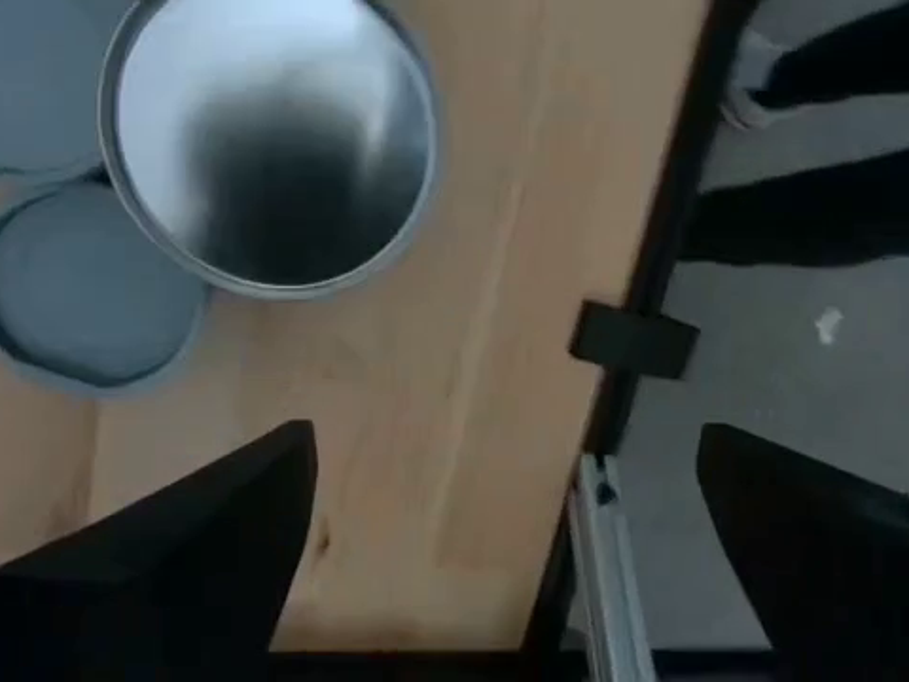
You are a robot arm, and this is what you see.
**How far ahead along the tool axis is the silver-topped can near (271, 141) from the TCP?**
About 5.9 centimeters.

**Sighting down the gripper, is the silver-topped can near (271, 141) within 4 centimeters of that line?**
No.

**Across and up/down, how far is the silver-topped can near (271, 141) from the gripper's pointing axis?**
5.6 centimeters to the left / 5.2 centimeters up.

